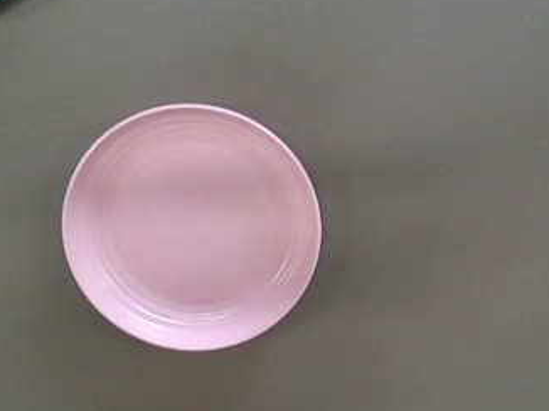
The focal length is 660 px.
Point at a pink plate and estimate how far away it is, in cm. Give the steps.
Location: (192, 219)
Endpoints: (63, 227), (320, 227)
Apparent size = 320 - 63 = 257 px
Physical size: about 19.8 cm
Depth = focal length * physical size / apparent size = 660 * 19.8 / 257 = 50.8 cm
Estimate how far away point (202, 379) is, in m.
0.562
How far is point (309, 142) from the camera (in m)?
0.513
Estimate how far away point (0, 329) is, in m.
0.540
